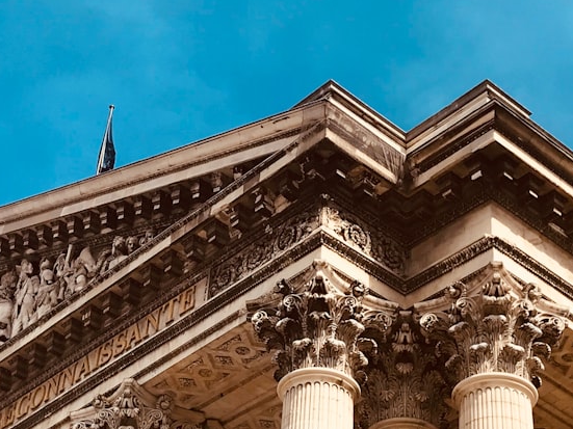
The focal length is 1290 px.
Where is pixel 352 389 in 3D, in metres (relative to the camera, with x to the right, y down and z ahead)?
(0.87, 2.33, 17.17)

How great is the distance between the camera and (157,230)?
22.0 metres

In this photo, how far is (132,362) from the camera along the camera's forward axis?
801 inches

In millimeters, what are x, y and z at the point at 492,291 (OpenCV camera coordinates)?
(2733, 1022, 17150)

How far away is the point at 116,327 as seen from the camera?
70.3ft

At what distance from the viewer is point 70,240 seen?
24.0m

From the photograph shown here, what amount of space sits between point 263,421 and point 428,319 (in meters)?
4.17

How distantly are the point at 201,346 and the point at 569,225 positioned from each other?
5677 millimetres

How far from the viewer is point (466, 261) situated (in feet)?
58.4

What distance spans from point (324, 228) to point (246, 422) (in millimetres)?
4266

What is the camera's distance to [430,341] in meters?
18.0

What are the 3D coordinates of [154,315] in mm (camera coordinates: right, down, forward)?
(-2120, 1619, 20713)

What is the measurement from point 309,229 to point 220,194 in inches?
79.5

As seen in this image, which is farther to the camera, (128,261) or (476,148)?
(128,261)

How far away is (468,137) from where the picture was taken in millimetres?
18172

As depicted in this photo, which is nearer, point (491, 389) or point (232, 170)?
point (491, 389)

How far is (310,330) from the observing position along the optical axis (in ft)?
56.8

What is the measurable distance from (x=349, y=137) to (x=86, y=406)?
6298 millimetres

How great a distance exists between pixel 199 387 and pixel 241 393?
664 mm

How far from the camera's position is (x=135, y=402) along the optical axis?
65.3ft
